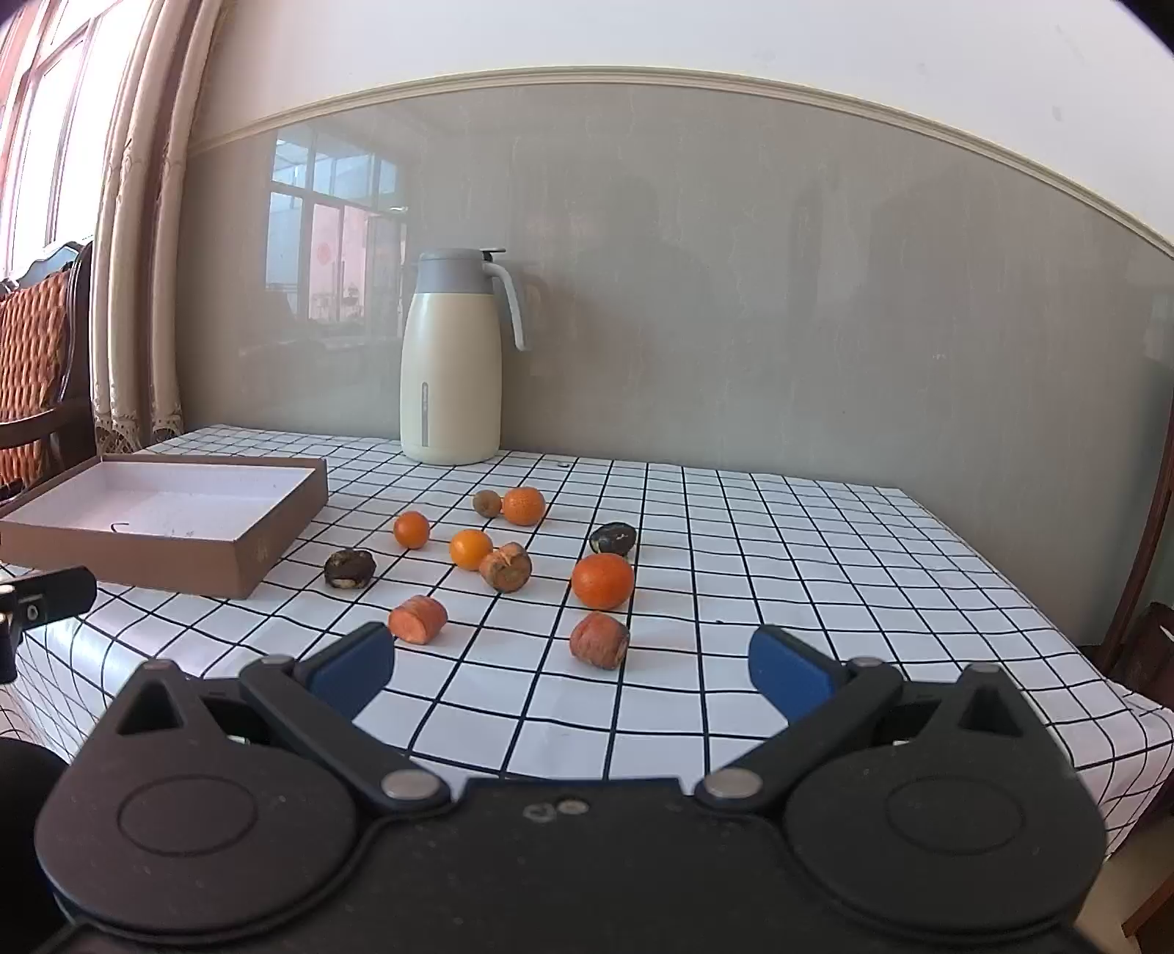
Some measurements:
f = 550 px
In this photo, of the cream thermos jug and the bigger orange located at [601, 581], the more distant one is the cream thermos jug.
From the image, the width of the small brown fruit located at [507, 568] is estimated at 36 mm.
Along the camera's viewing axis, the small brown fruit located at [507, 568] is 384 mm out.
